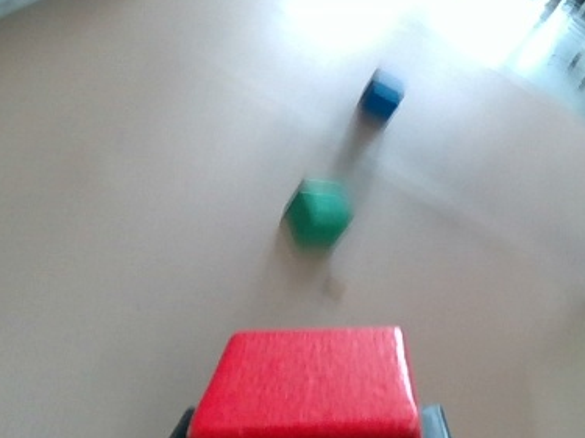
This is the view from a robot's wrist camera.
[request] camera distance: the spot at pixel (504,387) less than the red block at pixel (301,429)? (Y/N)
[reply] N
[request] Which one is farther, camera-wise: the spot at pixel (242,127) or the spot at pixel (217,273)?
[reply] The spot at pixel (242,127)
[request] From where the camera is, is the spot at pixel (287,278) the more distant one compared to the spot at pixel (67,388)? (Y/N)
[reply] Y
[request] I need to know if the spot at pixel (492,139) is closer than 0.6 meters to the camera. (Y/N)
[reply] N
[request] Along the viewing direction, how far away is the spot at pixel (230,72)?
[reply] 0.858 meters
